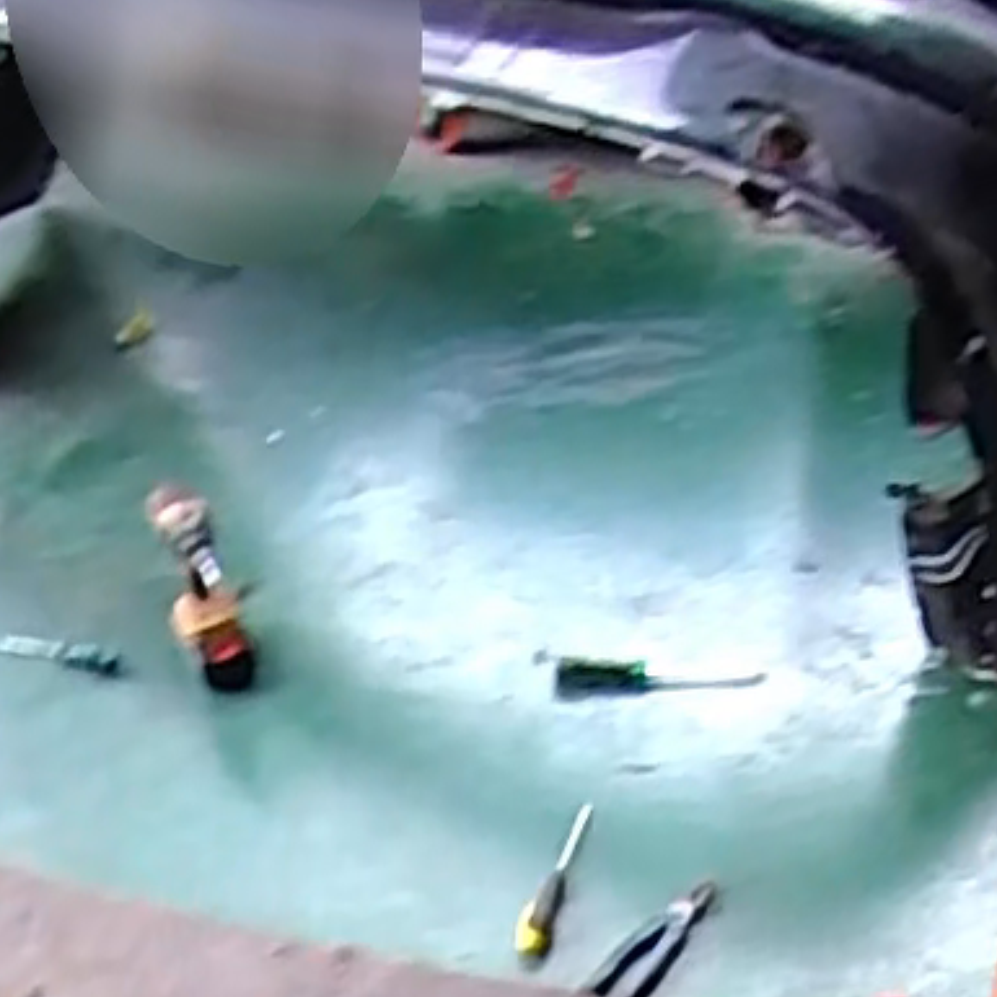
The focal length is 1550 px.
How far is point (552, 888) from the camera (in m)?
1.764
